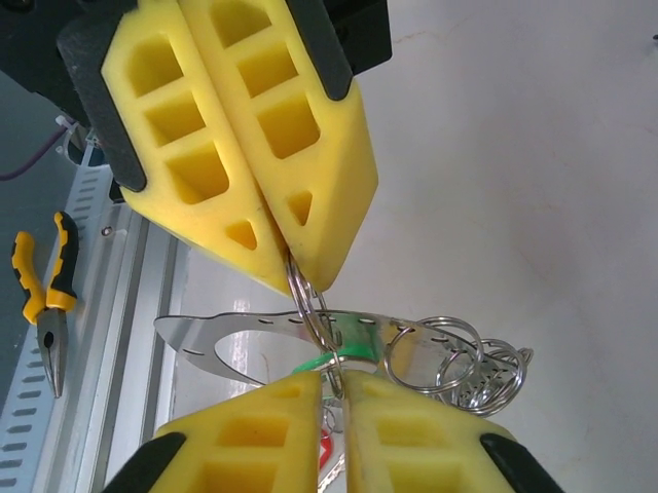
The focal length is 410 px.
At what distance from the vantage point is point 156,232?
34.4 cm

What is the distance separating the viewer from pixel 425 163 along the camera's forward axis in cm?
33.0

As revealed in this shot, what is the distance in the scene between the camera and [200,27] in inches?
3.10

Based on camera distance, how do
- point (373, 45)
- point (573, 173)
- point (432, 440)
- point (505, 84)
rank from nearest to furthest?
point (432, 440) < point (373, 45) < point (573, 173) < point (505, 84)

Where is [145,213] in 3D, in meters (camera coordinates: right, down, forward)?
(-0.036, -0.007, 0.079)

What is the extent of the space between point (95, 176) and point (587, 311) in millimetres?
425

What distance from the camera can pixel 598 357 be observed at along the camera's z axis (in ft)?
0.784

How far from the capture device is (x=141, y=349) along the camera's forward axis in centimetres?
29.2

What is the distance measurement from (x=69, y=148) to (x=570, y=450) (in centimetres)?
49.1

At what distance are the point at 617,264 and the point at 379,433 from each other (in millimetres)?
270

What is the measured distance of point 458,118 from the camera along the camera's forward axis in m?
0.347

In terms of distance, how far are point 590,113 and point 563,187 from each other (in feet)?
0.265

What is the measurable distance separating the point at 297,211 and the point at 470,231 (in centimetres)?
24.3

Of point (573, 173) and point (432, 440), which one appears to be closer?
point (432, 440)

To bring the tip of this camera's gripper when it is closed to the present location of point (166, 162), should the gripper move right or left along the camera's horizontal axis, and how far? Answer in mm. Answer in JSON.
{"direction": "left", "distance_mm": 32}

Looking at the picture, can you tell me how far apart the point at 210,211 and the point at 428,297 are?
222 mm

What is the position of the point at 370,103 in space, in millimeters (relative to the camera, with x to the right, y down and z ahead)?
(40, -133, 374)

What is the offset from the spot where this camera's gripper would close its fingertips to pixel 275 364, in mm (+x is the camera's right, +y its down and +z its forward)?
(-36, 45, 176)

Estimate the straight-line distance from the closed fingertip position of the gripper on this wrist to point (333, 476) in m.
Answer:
0.170

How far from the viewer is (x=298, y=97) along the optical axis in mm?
76

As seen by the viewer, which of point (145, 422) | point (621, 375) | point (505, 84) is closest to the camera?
point (621, 375)

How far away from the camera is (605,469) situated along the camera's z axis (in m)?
0.213

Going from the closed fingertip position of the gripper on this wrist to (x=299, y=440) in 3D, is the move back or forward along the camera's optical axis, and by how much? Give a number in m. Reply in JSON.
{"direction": "back", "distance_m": 0.032}

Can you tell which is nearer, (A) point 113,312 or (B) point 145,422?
(B) point 145,422

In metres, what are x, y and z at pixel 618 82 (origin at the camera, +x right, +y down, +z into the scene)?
(0.245, -0.138, 0.337)

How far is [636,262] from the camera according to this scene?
0.862 ft
